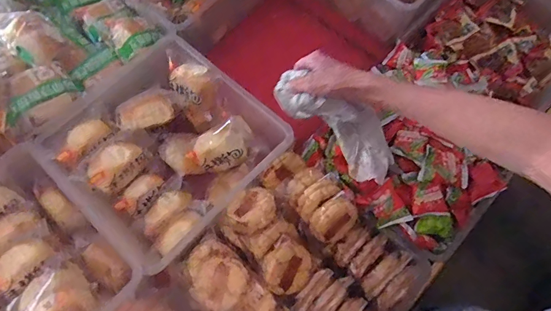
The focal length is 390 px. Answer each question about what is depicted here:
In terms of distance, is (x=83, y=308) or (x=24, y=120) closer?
(x=83, y=308)

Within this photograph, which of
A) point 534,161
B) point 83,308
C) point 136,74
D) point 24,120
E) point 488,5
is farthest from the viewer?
point 488,5

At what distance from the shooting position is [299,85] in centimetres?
54.2

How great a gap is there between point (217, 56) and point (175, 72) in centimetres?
29.2

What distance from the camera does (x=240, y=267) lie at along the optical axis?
21.04 inches

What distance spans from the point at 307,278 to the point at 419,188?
218mm

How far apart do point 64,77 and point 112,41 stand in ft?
0.352

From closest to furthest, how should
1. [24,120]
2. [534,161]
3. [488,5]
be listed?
[534,161]
[24,120]
[488,5]

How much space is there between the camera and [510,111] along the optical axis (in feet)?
1.289

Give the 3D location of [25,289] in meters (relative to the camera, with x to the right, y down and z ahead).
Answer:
(-0.343, 0.184, 0.534)

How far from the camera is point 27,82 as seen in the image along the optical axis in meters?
0.599

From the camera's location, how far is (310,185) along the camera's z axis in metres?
0.579

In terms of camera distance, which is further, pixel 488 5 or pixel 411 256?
pixel 488 5

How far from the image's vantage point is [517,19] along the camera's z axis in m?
0.822

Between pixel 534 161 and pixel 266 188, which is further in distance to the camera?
pixel 266 188

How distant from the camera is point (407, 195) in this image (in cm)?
60.5

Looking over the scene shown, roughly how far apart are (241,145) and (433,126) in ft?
1.001

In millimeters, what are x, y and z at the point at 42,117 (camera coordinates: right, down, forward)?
(-365, -60, 610)

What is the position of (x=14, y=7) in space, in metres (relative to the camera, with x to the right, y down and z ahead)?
(-0.486, -0.276, 0.724)

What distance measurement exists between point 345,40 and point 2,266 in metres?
0.751

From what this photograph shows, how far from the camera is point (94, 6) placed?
0.727 m

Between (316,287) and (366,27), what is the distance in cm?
53.4

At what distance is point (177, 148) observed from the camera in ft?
2.186
